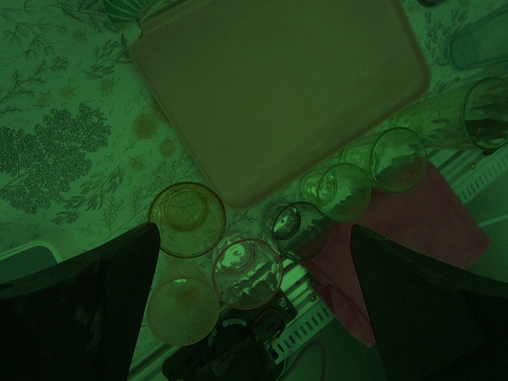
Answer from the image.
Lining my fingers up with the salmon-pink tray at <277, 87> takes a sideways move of 3 cm right.
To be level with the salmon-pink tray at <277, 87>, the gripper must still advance 31 cm.
